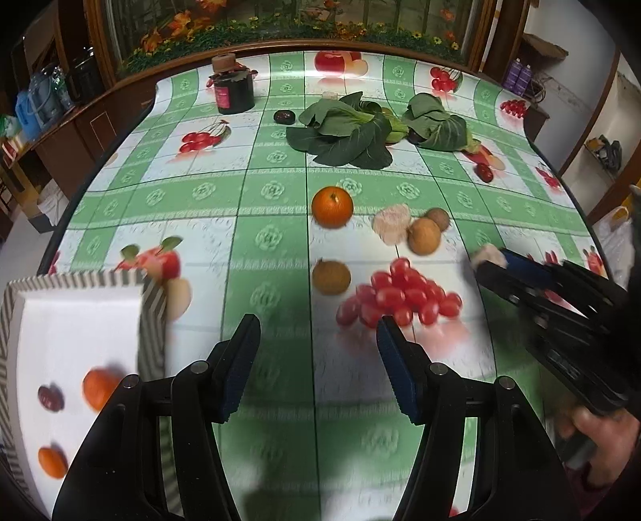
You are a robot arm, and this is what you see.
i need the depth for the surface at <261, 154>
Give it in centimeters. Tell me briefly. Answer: In this image, the depth of the surface at <261, 154> is roughly 24.3 cm.
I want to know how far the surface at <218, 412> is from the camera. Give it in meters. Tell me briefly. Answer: The range from the camera to the surface at <218, 412> is 0.063 m.
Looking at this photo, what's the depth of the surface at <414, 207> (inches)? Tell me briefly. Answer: The camera sees the surface at <414, 207> at a depth of 8.3 in.
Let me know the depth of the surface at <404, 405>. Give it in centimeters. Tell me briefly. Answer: From where the picture was taken, the surface at <404, 405> is about 7.2 cm away.
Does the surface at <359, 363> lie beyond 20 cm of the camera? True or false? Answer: False
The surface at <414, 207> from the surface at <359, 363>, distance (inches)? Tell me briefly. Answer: The surface at <359, 363> lies at a distance from the surface at <414, 207> of about 5.8 in.
